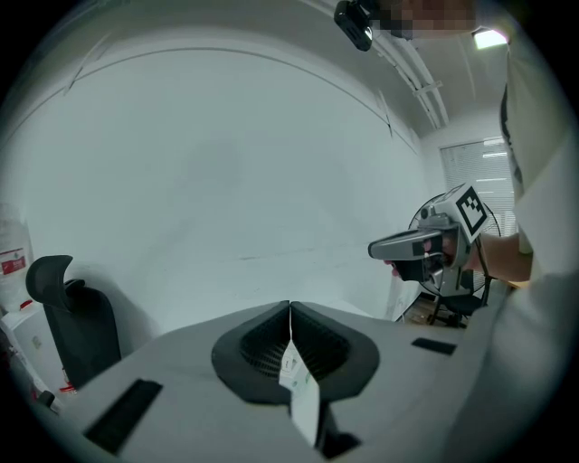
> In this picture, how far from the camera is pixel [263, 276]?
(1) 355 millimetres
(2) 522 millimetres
(2)
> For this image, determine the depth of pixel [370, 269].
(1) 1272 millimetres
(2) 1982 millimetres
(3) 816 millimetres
(3)
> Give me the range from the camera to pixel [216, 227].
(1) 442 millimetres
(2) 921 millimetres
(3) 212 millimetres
(1)
